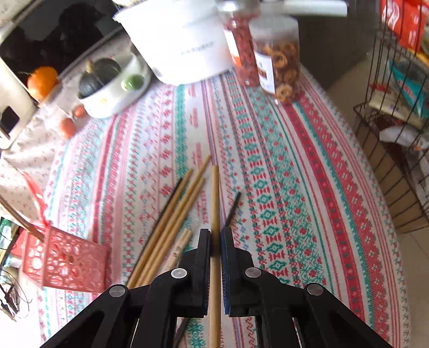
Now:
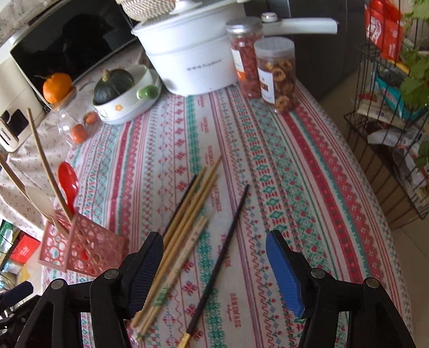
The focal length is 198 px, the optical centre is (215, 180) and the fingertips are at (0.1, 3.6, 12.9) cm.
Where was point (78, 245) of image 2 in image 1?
[54, 260]
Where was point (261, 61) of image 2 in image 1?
[258, 43]
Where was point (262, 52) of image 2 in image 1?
[259, 33]
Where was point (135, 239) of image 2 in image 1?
[117, 248]
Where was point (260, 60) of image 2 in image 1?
[257, 42]
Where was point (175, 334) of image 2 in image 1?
out of view
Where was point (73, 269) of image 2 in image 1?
[50, 285]
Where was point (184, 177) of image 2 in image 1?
[169, 180]
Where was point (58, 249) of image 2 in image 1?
[40, 260]
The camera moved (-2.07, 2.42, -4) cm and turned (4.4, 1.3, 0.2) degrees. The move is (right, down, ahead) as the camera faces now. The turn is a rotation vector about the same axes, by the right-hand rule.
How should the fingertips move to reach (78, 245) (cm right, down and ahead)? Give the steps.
Match in image 1: (54, 260)
Lens distortion: too large to triangulate
Estimated depth ≈ 17.5 cm
Right of the camera ≈ -15.5 cm
Down from the camera ≈ 7.4 cm
Offset = (right, down, depth) - fingertips = (-15.5, 7.4, 17.5) - (0.1, 3.6, 12.9) = (-15.6, 3.8, 4.6) cm
Would closing now pinch that exact spot? no
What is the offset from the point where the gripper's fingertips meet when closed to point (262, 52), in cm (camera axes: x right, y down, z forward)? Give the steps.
Match in image 1: (259, 33)
Lens distortion: too large to triangulate
Estimated depth ≈ 22.4 cm
Right of the camera ≈ 6.5 cm
Down from the camera ≈ -17.4 cm
Offset = (right, down, depth) - fingertips = (6.5, -17.4, 22.4) - (0.1, 3.6, 12.9) = (6.4, -21.0, 9.5) cm
Would closing now pinch that exact spot? no
